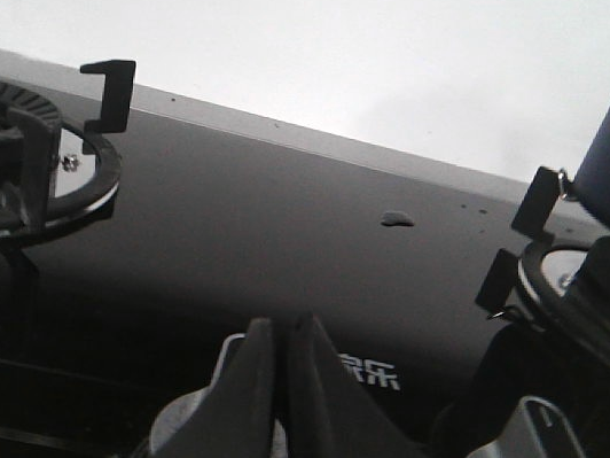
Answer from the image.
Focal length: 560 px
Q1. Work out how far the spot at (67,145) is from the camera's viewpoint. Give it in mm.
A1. 343

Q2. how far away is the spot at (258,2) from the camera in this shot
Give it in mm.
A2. 507

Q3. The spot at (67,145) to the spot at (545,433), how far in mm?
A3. 296

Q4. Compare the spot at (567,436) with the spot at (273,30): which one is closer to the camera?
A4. spot at (567,436)

